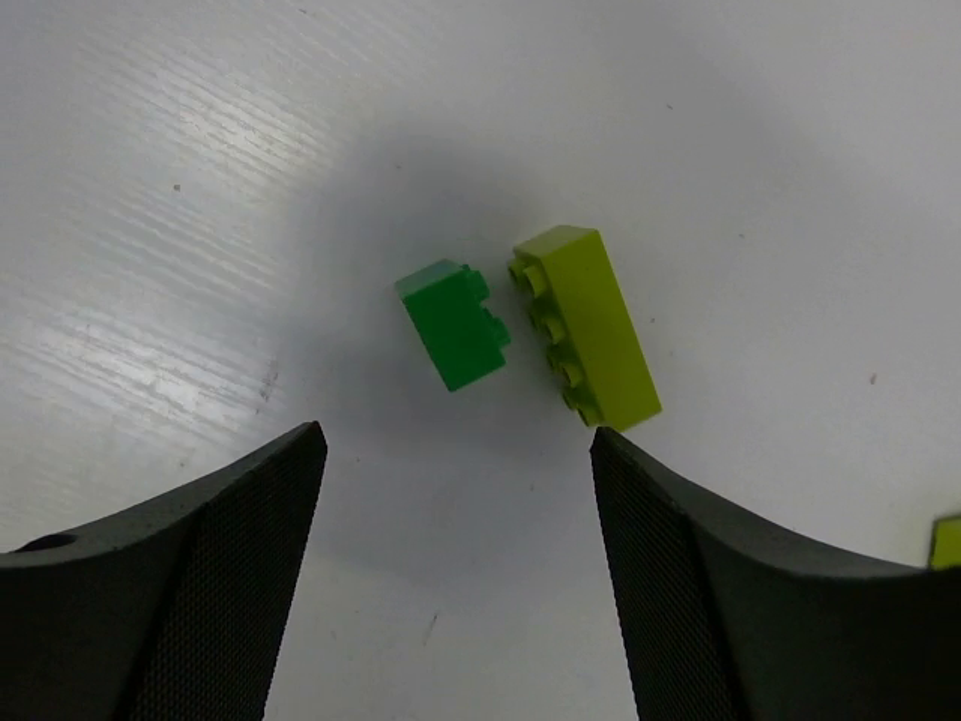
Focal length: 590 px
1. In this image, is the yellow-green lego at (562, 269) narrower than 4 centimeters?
yes
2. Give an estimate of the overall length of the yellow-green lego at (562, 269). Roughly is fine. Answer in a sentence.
Based on the photo, the length of the yellow-green lego at (562, 269) is estimated at 7 centimeters.
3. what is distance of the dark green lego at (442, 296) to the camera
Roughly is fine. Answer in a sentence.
The picture puts the dark green lego at (442, 296) at a depth of 17 centimeters.
